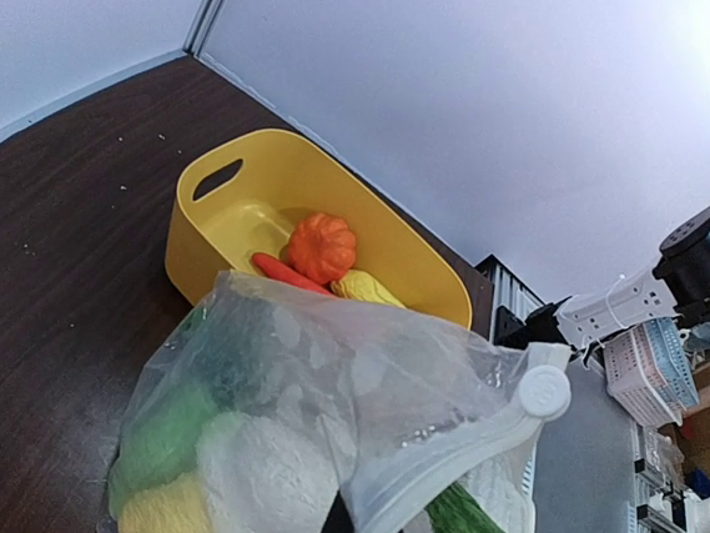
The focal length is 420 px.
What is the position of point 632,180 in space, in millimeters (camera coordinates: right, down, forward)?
(480, -154, 612)

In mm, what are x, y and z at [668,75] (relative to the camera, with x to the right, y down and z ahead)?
(493, -307, 490)

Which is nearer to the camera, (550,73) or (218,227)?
(218,227)

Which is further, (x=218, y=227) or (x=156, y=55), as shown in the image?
(x=156, y=55)

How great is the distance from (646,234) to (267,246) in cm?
67.0

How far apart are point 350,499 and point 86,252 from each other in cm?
39.8

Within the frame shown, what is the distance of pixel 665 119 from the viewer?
1.745 ft

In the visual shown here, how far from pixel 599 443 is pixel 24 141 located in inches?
40.89

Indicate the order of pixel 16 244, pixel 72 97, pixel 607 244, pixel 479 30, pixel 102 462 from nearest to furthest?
pixel 102 462, pixel 16 244, pixel 72 97, pixel 479 30, pixel 607 244

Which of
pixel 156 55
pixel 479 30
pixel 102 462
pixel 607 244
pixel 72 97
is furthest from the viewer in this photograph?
pixel 607 244

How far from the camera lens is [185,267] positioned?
35.9 centimetres

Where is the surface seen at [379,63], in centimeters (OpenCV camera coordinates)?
(4.0, -33.1, 62.9)

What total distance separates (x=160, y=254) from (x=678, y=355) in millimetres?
969

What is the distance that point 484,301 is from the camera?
0.705 meters

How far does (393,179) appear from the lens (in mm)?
747

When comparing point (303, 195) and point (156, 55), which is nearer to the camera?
point (303, 195)

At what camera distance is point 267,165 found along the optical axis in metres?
0.472

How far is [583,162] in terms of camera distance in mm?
626

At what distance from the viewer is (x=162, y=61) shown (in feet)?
1.959

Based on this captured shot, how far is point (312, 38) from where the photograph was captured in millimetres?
631

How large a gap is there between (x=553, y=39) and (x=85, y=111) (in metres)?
0.674

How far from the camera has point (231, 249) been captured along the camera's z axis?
46.6 centimetres

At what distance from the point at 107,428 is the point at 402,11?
661 mm
